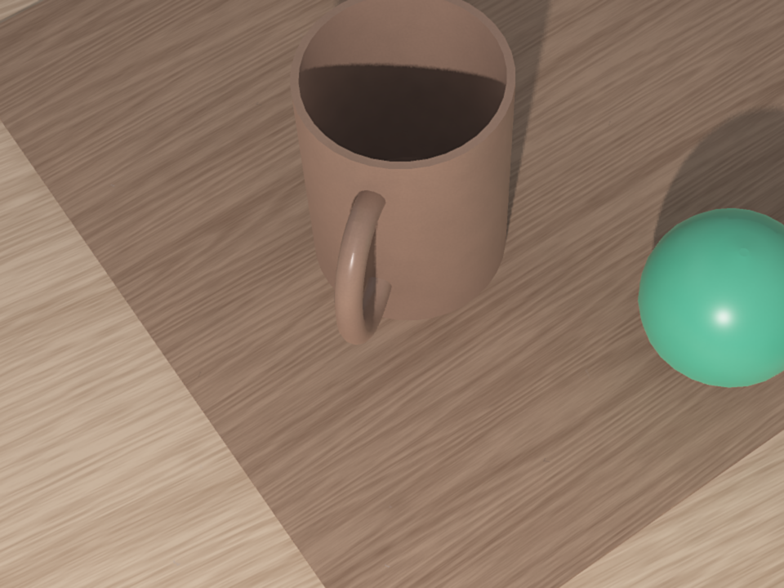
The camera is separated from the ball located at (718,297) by 53.3 cm.
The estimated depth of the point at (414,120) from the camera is 61.2 cm.
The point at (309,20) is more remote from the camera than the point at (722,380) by 12.6 cm.
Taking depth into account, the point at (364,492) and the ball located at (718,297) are 14.9 cm apart.
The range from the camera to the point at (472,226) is 55.6 cm.
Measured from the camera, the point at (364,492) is 56.7 cm away.
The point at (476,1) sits 68.0 cm from the camera.
